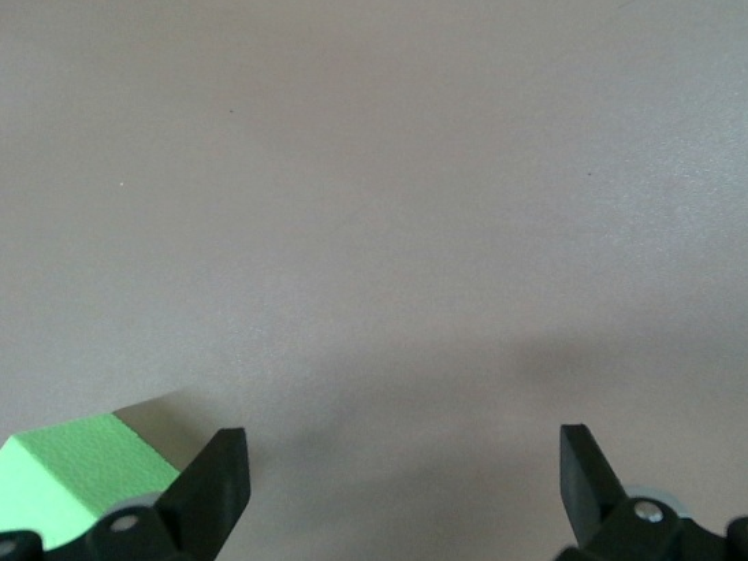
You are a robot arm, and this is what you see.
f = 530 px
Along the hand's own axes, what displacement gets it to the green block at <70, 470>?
16.0 cm to the left, 5.5 cm down, 7.4 cm forward
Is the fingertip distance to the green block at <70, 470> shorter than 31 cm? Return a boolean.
true
